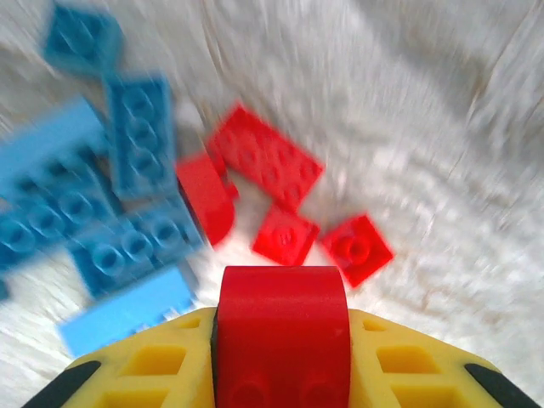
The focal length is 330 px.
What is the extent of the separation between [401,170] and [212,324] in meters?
0.176

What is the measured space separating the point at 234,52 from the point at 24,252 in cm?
16.3

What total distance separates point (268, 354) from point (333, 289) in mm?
21

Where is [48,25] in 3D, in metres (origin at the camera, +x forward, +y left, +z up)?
(0.174, 0.120, 0.094)

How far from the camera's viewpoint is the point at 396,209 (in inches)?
8.50

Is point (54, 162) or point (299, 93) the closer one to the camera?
point (54, 162)

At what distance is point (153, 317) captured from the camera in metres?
0.164

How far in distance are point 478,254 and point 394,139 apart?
95 millimetres

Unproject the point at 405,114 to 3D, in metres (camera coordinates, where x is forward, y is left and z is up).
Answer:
(0.220, -0.086, 0.060)

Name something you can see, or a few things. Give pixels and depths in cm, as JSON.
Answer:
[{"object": "table", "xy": [425, 102], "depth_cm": 22.3}]

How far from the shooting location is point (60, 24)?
0.576 ft

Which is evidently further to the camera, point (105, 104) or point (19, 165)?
point (105, 104)

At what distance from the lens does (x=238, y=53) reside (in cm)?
20.9

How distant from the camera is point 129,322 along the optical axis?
163 mm

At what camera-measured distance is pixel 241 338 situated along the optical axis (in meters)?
0.070

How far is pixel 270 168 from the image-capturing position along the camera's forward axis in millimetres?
189

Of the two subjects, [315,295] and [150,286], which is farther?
[150,286]

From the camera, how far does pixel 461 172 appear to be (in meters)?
0.223
